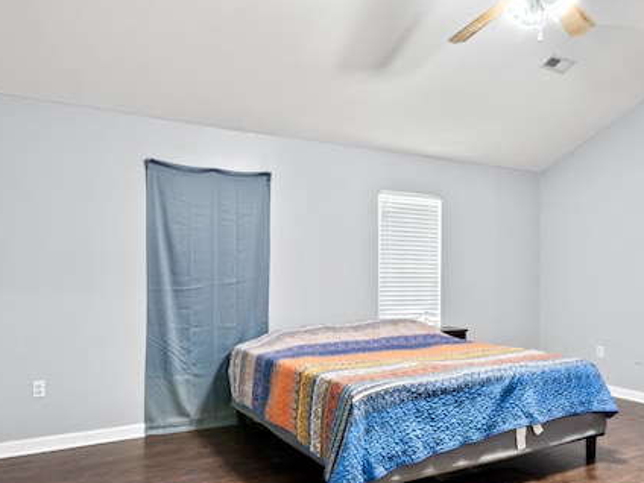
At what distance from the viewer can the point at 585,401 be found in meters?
3.22

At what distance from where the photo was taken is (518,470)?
127 inches

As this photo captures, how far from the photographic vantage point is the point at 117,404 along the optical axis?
3955mm

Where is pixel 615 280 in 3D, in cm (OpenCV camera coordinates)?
(298, 39, 526)

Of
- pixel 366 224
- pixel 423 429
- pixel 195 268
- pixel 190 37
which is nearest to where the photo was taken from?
pixel 423 429

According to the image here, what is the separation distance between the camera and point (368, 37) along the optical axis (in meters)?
3.74

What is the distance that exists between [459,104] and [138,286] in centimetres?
307

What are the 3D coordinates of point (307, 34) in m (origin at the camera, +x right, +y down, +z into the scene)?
(-0.09, -1.39, 3.67)

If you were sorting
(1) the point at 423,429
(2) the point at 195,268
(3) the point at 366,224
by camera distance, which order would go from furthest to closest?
(3) the point at 366,224, (2) the point at 195,268, (1) the point at 423,429

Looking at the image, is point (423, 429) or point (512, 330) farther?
point (512, 330)

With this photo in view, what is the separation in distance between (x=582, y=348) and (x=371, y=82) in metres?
3.67

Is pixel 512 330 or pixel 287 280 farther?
pixel 512 330

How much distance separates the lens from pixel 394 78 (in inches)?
166

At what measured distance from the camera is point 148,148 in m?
4.18

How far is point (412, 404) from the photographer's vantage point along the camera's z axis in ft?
8.78

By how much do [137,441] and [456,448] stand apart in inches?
93.8

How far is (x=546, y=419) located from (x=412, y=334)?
1.57 meters

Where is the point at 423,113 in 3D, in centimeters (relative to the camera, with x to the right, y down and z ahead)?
(89, -112, 470)

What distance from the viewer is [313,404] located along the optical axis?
288cm

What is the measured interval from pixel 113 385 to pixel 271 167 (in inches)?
84.2

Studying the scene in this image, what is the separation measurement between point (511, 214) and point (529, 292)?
0.93 meters

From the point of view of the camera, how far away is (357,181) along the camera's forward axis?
16.5 feet
